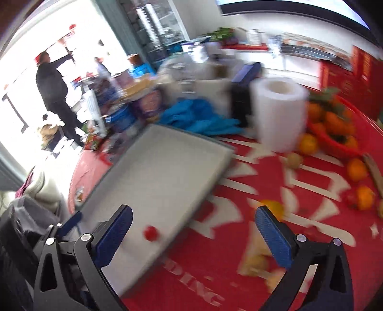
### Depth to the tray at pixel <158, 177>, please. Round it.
0.26 meters

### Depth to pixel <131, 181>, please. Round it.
0.28 meters

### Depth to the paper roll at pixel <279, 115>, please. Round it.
0.16 meters

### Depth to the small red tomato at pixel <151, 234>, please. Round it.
0.18 meters

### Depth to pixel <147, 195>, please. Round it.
0.24 meters

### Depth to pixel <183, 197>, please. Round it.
0.22 meters

